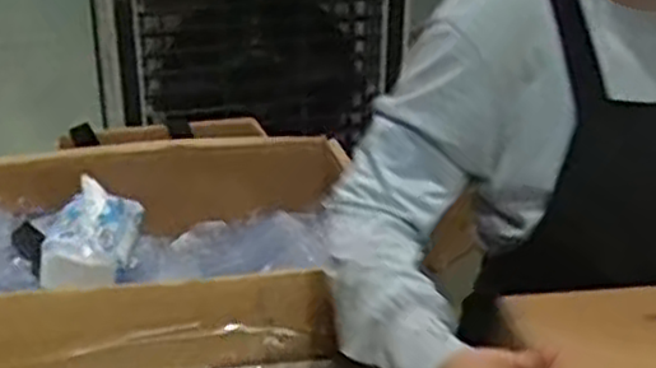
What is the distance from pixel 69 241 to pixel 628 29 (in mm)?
614

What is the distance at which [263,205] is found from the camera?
1252mm

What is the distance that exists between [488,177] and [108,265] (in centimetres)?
44.6

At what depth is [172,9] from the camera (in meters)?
1.763

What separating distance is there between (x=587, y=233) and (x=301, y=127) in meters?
1.153

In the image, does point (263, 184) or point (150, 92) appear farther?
point (150, 92)

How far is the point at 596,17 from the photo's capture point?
0.767 meters

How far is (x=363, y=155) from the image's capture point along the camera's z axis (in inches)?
33.20

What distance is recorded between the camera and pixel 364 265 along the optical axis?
0.768 metres

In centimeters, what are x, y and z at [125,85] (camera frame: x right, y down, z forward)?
(-41.9, -20.3, 184.3)

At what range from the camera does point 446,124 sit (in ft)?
2.582

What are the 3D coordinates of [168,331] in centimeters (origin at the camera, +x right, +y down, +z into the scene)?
(-16.2, 15.0, 90.1)

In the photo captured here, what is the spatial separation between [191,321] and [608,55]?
1.515ft

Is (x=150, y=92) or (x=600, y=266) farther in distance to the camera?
(x=150, y=92)

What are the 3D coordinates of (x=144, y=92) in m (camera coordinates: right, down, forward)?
(-0.379, -0.190, 1.840)

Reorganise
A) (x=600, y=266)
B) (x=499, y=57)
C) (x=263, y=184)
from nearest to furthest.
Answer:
1. (x=499, y=57)
2. (x=600, y=266)
3. (x=263, y=184)

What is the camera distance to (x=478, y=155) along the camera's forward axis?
0.801 metres

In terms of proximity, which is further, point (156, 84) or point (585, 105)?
point (156, 84)

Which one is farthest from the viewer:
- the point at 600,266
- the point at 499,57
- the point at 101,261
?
the point at 101,261

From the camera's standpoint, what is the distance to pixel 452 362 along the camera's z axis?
0.688 m

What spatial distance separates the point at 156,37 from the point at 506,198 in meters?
1.134

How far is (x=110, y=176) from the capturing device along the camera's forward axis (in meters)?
1.232

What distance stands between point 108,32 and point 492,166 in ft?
3.886
